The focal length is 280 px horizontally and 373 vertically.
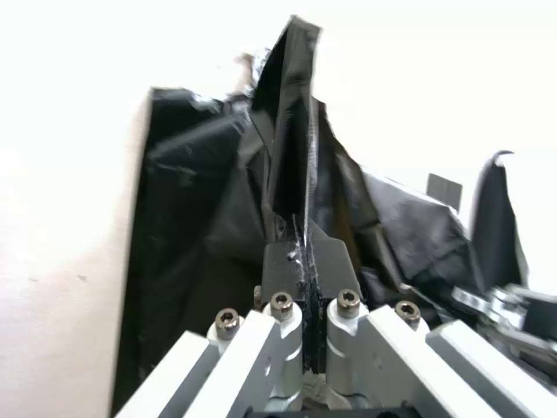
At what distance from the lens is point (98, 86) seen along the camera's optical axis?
11.13 inches

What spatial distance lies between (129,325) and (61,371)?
0.225 ft

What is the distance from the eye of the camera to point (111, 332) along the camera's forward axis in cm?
31.2

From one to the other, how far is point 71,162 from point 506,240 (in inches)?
41.24

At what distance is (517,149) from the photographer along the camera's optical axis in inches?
35.57

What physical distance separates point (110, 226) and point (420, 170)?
0.614m

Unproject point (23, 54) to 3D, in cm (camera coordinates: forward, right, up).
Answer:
(24.8, -22.6, 10.5)

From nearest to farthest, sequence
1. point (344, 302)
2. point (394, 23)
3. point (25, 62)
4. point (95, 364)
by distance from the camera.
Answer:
point (344, 302), point (25, 62), point (95, 364), point (394, 23)

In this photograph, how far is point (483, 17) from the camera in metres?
0.688

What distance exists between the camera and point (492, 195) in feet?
2.667

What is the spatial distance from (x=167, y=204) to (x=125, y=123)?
7.7 cm

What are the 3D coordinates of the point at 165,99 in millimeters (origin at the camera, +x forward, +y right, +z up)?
(313, -125, 93)

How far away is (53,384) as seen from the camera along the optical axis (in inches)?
11.28

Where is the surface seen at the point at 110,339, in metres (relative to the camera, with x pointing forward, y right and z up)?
(0.313, -0.187, -0.108)

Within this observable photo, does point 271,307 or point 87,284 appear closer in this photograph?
point 271,307

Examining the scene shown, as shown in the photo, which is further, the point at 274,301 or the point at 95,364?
the point at 95,364

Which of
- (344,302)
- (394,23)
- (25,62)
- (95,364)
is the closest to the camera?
(344,302)

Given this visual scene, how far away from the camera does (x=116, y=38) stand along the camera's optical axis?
28.7 centimetres

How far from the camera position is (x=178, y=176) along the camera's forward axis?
319 mm

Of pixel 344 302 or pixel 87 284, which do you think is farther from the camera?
pixel 87 284

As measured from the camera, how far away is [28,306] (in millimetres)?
268

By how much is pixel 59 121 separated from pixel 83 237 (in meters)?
0.088

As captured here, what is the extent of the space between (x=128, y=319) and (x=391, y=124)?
51.4 centimetres
